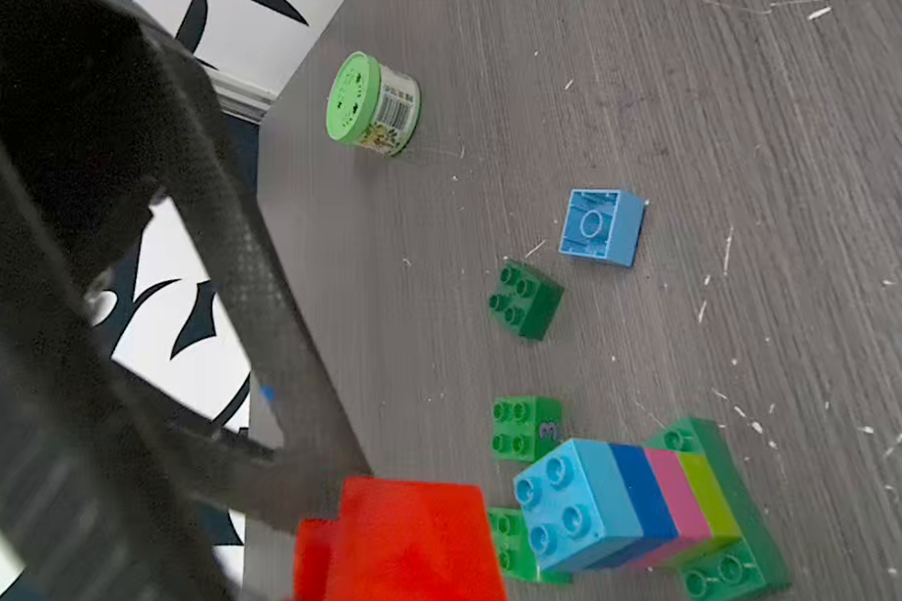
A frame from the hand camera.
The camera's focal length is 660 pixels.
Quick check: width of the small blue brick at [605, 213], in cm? 3.7
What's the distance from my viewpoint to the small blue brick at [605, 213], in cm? 33.2
